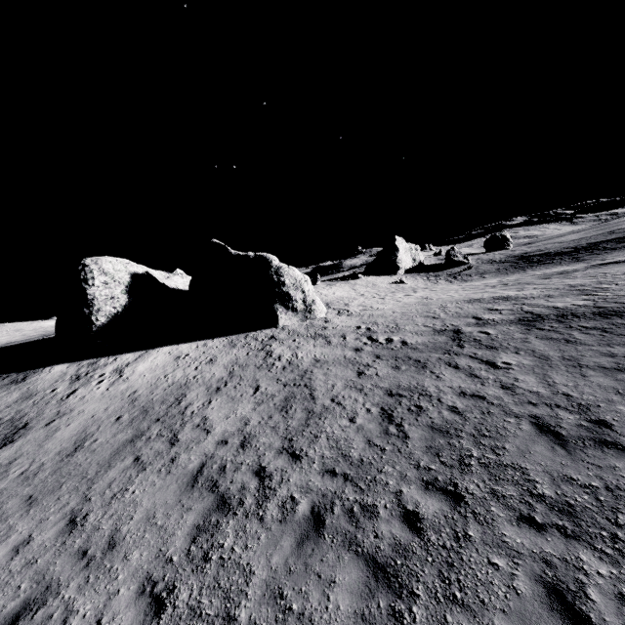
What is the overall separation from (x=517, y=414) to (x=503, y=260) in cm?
5649

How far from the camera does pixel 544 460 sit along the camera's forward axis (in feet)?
21.9

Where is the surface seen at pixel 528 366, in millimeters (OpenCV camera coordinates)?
(7425, 1860, 10727)

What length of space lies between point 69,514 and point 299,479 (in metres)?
6.25

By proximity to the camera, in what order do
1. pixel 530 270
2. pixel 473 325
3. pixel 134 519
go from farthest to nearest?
pixel 530 270, pixel 473 325, pixel 134 519

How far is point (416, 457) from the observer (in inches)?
302

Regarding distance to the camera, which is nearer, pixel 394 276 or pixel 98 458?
pixel 98 458

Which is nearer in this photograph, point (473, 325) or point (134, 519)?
point (134, 519)

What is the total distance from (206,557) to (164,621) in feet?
3.67

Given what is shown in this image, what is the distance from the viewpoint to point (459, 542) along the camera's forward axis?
17.7 ft

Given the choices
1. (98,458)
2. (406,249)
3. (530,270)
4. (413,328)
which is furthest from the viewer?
(406,249)

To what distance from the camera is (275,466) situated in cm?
854

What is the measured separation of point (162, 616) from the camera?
5.30m

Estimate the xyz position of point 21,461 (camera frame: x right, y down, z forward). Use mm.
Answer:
(-10619, 5443, 11422)

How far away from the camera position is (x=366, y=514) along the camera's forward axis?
6398 mm

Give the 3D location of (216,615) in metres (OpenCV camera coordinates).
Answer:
(-1.58, 4.99, 5.14)

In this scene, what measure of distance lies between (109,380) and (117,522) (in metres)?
12.3

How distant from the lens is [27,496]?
9383 millimetres

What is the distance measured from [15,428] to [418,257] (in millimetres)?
63351

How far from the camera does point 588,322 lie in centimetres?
1320

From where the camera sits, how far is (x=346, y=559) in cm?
557

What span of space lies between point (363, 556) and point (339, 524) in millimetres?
840
